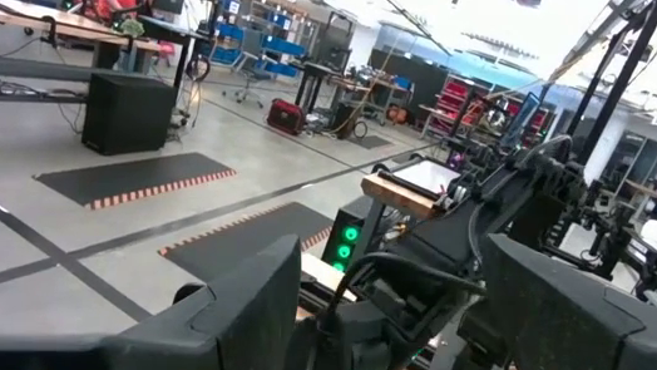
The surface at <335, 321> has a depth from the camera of 0.29 m.
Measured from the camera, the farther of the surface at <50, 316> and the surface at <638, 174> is the surface at <638, 174>.
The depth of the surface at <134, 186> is 2.99 m.
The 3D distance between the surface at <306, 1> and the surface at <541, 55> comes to 3.28 m.
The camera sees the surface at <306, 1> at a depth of 5.77 m.
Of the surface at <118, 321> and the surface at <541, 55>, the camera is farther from the surface at <541, 55>.
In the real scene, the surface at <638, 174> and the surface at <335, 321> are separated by 5.68 m, point to point.
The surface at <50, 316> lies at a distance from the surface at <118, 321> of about 0.24 m.
